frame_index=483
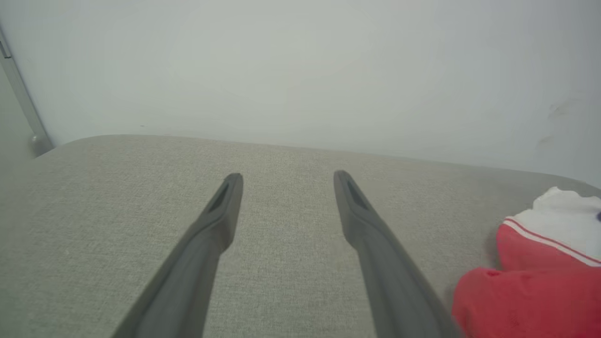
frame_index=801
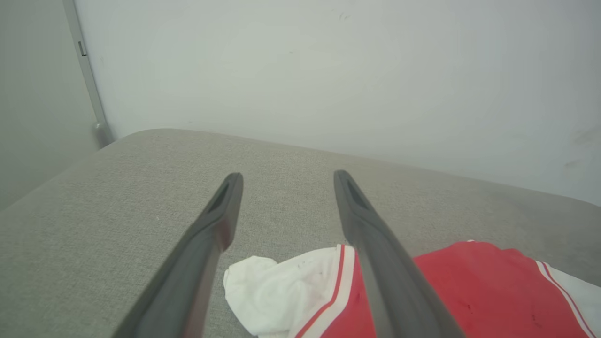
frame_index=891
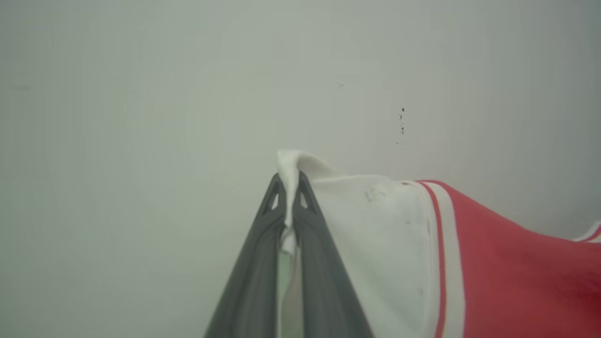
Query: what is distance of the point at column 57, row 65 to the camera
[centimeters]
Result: 33.7 centimeters
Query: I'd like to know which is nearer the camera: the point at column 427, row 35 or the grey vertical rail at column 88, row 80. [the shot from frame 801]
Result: The point at column 427, row 35
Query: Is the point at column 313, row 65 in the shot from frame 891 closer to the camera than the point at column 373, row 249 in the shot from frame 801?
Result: No
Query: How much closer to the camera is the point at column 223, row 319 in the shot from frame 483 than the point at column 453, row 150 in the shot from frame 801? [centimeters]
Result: 47.9 centimeters
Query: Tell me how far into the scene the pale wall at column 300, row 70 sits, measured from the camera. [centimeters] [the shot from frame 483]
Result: 52.7 centimeters
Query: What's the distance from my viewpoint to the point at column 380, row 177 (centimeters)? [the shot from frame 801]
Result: 41.2 centimeters
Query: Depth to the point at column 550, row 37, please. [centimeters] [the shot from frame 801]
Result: 49.0 centimeters
